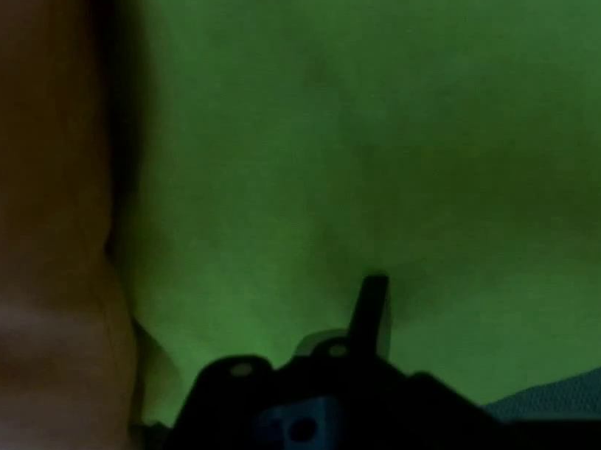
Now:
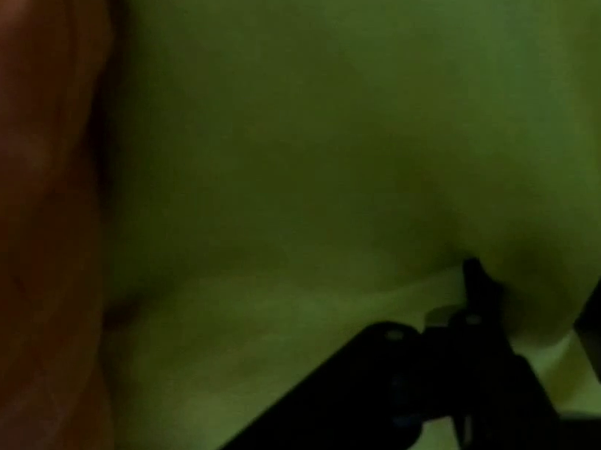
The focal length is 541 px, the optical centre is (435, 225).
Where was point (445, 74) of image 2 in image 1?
out of view
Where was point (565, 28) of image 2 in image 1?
out of view
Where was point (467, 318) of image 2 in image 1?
on the gripper
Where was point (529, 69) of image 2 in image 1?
out of view
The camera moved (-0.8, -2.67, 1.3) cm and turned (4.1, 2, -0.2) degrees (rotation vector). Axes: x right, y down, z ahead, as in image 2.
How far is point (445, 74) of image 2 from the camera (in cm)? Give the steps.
Same point in image 1: out of view, so can't triangulate
Depth ≈ 14.6 cm
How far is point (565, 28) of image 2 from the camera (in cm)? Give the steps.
Same point in image 1: out of view, so can't triangulate
Depth ≈ 14.6 cm
